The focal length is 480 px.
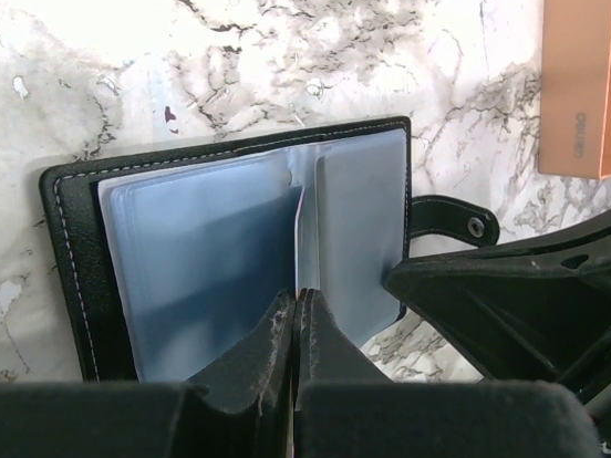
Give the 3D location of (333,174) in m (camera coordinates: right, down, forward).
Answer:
(0.011, -0.021, 0.185)

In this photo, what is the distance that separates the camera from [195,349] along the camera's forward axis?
159 mm

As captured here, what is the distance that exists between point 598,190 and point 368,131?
1.254 feet

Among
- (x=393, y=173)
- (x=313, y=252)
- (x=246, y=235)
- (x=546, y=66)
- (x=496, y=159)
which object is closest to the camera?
(x=246, y=235)

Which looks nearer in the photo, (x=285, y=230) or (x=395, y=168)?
(x=285, y=230)

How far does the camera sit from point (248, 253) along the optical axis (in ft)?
0.549

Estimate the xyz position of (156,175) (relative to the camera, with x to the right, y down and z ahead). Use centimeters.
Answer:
(-4.3, -1.5, 14.0)

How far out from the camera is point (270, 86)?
0.169 meters

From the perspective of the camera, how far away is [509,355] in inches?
7.57

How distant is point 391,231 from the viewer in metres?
0.216

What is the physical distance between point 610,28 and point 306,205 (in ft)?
0.790

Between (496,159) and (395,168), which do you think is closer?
(395,168)

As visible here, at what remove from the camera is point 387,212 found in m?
0.211

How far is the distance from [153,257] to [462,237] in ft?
0.484

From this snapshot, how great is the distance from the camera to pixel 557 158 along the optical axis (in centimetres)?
33.7

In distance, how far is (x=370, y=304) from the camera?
215 mm

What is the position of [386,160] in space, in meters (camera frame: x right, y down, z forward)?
(0.035, -0.029, 0.204)

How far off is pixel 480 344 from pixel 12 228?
0.571 feet

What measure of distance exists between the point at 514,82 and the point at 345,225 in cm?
17.9

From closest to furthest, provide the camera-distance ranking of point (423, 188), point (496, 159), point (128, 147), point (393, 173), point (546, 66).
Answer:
point (128, 147)
point (393, 173)
point (423, 188)
point (496, 159)
point (546, 66)

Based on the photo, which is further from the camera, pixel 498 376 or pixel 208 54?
pixel 498 376

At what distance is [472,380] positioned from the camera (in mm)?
332

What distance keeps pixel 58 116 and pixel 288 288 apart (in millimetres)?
97
